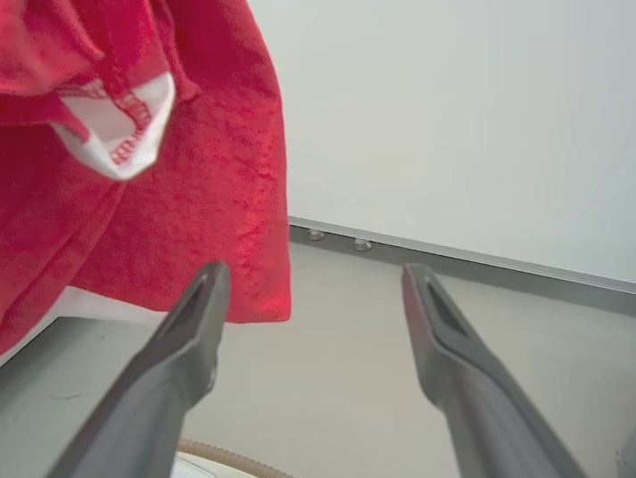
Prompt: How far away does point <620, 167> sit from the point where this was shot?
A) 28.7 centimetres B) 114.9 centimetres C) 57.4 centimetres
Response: C

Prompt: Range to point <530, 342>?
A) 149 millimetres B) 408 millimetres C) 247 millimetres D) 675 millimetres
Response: D

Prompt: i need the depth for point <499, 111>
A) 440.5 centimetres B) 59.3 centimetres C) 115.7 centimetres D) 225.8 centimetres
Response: B

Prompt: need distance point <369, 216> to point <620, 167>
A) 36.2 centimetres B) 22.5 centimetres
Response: A

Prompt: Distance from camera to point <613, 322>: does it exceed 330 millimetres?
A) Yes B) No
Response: A

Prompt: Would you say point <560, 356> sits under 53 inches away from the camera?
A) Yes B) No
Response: A

